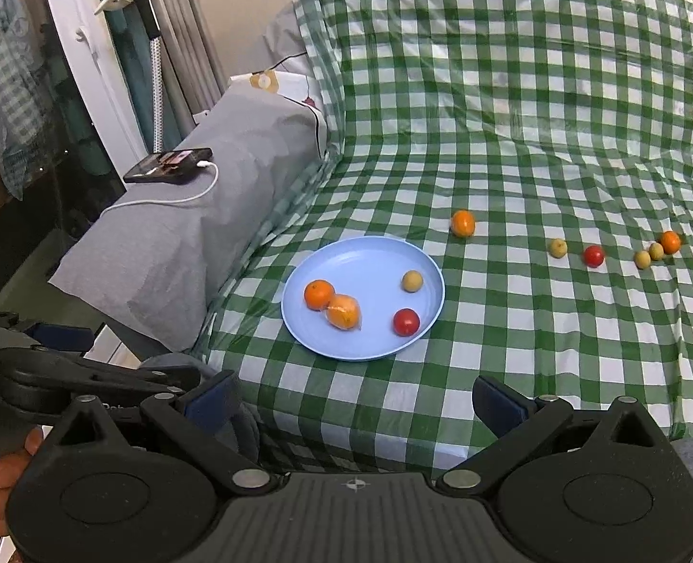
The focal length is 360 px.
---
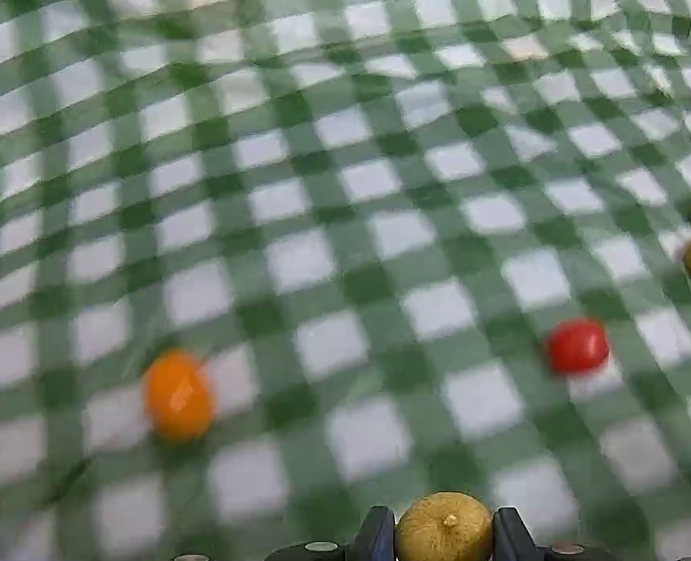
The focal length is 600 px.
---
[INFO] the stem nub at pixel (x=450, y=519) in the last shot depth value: 123 millimetres
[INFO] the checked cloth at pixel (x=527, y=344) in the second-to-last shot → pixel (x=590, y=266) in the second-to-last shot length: 174 millimetres
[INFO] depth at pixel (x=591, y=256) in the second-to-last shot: 410 millimetres
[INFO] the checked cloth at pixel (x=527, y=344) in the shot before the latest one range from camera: 361 millimetres
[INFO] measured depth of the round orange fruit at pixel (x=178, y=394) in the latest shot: 271 millimetres
